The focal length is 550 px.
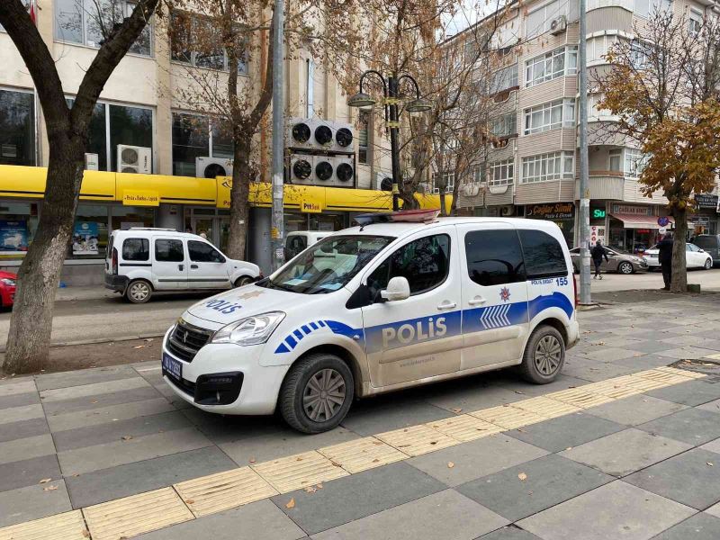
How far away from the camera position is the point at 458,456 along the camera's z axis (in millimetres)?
4270

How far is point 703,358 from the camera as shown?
7.62 metres

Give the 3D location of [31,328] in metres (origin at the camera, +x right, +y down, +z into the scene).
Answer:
(-4.11, 0.74, 6.83)

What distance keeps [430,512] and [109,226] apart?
18.4 metres

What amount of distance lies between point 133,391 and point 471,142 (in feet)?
45.0

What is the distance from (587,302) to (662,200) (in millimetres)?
26291

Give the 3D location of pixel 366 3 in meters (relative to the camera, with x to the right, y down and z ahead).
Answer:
(0.16, -6.33, 12.93)

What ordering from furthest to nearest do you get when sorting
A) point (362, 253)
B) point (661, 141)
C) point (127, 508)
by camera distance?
point (661, 141)
point (362, 253)
point (127, 508)

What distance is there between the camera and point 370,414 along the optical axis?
5.26m

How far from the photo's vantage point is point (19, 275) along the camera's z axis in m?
6.92

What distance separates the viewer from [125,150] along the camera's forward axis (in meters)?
18.6

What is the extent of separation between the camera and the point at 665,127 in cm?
1391

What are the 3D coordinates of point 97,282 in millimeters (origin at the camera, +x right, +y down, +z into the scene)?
(-8998, 417, 18703)

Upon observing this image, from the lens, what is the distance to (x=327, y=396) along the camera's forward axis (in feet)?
15.6

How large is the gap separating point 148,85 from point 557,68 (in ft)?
81.1

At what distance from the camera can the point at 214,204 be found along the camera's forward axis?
762 inches

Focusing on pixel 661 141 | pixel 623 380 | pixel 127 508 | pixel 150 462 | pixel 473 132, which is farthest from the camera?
pixel 473 132

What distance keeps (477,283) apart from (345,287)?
5.03ft

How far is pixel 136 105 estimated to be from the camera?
19234mm

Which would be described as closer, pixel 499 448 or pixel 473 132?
pixel 499 448

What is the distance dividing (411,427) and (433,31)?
12.3m

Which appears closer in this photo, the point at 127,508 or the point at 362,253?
the point at 127,508

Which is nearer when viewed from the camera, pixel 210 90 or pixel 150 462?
pixel 150 462
